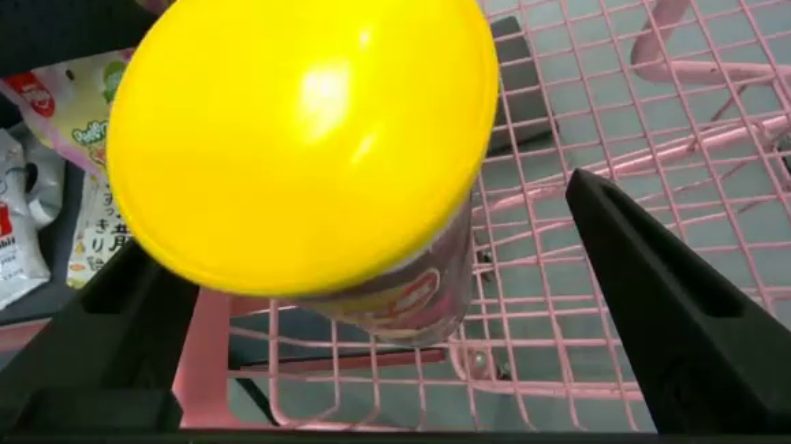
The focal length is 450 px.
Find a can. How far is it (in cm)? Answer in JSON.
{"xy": [306, 129], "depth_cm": 6.9}
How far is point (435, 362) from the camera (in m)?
0.78
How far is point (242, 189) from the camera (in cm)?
7.0
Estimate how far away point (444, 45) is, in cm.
7.1
